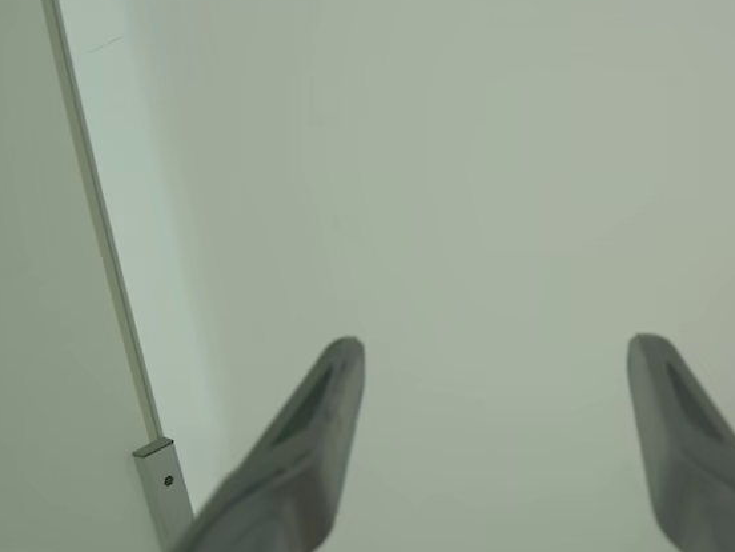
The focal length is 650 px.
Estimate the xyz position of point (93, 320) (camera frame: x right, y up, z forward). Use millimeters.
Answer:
(-299, -52, 780)

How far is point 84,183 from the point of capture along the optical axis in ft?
2.506

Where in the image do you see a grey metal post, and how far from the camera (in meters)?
(165, 499), 0.819 meters

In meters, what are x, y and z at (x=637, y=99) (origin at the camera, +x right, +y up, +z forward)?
(0.214, 0.142, 0.501)

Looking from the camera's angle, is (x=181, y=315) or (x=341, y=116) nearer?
(x=341, y=116)

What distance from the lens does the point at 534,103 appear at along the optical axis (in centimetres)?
55.3

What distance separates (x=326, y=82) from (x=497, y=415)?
1.199ft

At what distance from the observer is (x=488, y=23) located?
56.5cm

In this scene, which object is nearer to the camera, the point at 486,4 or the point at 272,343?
the point at 486,4

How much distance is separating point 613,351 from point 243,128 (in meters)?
0.453

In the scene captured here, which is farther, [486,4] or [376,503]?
[376,503]

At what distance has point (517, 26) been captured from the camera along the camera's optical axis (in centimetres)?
55.1

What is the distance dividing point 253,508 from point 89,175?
0.760 meters

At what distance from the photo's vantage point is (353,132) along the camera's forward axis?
663 mm

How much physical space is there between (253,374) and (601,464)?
0.427 meters

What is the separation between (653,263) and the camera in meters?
0.507

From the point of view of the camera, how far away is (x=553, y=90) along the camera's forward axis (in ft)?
1.775

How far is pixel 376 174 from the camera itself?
0.657 meters
